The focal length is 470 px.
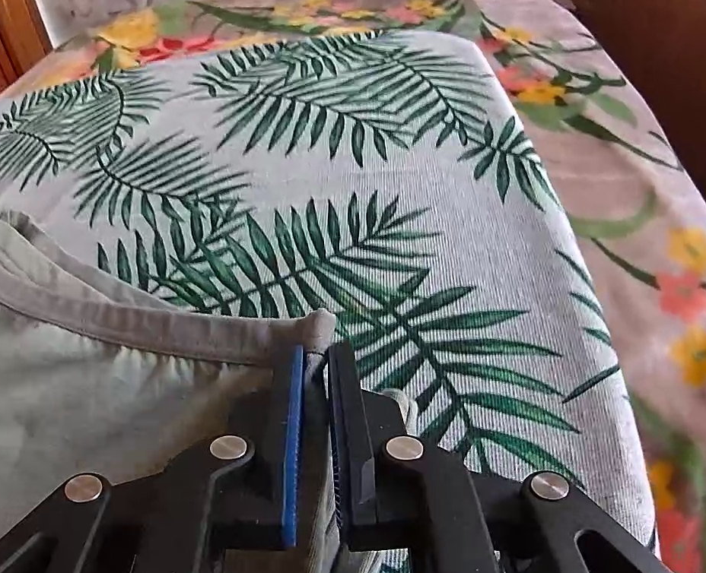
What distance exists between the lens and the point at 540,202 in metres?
0.197

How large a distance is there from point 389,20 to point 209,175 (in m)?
0.960

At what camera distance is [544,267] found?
174 millimetres

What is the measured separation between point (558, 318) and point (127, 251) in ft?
0.587

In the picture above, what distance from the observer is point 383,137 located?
23.7 cm

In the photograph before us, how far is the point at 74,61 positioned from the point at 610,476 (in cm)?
130.3

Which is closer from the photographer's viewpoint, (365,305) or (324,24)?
(365,305)

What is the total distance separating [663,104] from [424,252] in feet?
4.719

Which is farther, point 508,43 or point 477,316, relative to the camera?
point 508,43

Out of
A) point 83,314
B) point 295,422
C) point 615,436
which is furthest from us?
point 83,314

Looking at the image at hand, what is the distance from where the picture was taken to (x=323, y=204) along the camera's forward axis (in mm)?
206

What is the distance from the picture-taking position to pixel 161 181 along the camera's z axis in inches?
8.94

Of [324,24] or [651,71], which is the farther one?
[651,71]

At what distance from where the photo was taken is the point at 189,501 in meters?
0.065

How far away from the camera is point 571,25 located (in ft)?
3.054

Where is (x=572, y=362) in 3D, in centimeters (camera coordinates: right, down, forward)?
(7.4, 2.7, 14.7)

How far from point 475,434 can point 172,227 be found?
154mm

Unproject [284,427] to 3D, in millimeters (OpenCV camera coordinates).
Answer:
(-13, 27, 87)

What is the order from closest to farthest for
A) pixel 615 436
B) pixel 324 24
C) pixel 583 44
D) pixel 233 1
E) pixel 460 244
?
pixel 615 436, pixel 460 244, pixel 583 44, pixel 324 24, pixel 233 1

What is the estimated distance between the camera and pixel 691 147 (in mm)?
1061

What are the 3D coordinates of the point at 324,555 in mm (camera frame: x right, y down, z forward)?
(-6, 67, 104)

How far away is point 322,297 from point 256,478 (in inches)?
4.00

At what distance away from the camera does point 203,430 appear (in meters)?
0.127
